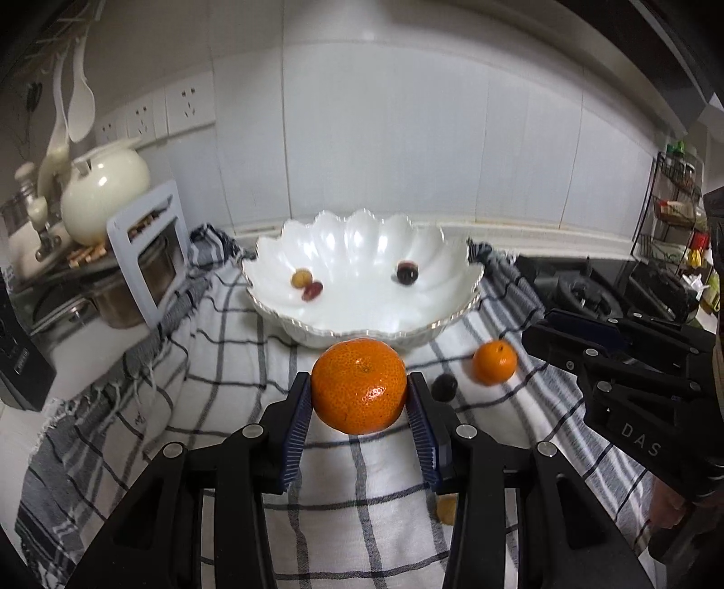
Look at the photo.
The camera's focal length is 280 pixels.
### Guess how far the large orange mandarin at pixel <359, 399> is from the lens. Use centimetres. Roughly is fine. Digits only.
10

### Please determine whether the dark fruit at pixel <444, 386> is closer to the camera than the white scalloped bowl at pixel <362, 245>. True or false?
True

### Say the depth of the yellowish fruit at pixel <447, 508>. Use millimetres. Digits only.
151

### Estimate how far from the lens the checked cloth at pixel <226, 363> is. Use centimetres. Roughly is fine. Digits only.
27

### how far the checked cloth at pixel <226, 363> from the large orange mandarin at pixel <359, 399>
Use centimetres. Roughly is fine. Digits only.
23

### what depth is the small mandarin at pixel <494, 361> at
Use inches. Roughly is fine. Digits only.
9

